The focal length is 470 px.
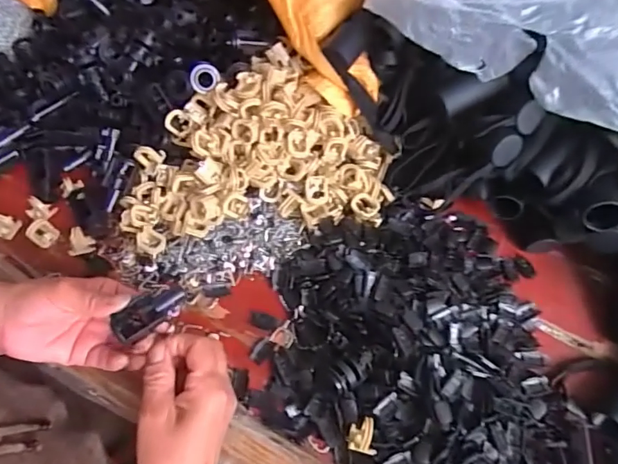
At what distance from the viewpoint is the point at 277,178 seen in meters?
0.441

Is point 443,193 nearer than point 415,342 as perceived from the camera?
No

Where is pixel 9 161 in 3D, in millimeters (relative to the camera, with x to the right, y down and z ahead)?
(-295, -69, 461)

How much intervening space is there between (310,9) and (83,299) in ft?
1.061

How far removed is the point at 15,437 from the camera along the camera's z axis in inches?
13.88

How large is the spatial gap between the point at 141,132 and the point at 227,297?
0.617ft

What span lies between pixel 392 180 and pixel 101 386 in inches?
12.49

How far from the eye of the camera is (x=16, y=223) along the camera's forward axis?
43.3 centimetres

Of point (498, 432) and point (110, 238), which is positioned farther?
point (110, 238)

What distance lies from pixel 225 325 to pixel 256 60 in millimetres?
265

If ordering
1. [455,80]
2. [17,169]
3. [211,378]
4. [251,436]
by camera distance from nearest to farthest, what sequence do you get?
[211,378] < [251,436] < [455,80] < [17,169]

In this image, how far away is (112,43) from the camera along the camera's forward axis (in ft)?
1.535

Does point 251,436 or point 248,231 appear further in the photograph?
point 248,231

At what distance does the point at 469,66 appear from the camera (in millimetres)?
394

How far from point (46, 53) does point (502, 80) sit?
44.5cm

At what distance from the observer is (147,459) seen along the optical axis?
29.0 centimetres

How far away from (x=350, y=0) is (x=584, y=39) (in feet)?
0.700

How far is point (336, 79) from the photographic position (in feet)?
1.462

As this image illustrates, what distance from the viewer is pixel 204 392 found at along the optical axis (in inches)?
11.98

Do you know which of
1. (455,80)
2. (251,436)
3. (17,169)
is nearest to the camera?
(251,436)

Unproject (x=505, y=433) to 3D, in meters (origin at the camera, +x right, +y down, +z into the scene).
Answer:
(0.154, 0.158, 0.367)

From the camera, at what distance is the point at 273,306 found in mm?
422

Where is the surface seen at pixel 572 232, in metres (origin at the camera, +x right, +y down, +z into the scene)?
(0.238, 0.000, 0.422)
